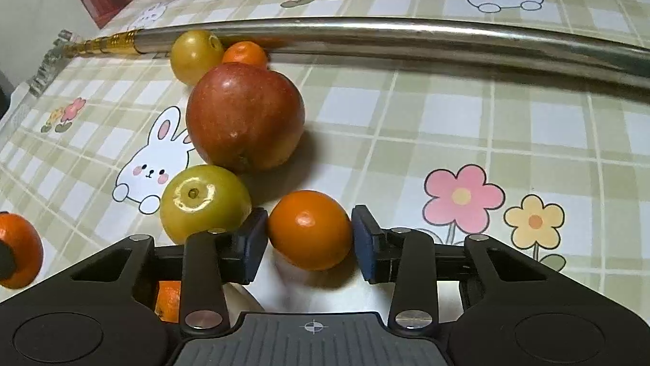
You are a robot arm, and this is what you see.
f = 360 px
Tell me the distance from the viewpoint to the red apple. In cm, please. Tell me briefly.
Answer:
About 17.9cm from the camera.
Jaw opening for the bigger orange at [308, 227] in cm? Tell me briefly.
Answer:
3.4cm
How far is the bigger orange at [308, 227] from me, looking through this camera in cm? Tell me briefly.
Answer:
Roughly 12.9cm.
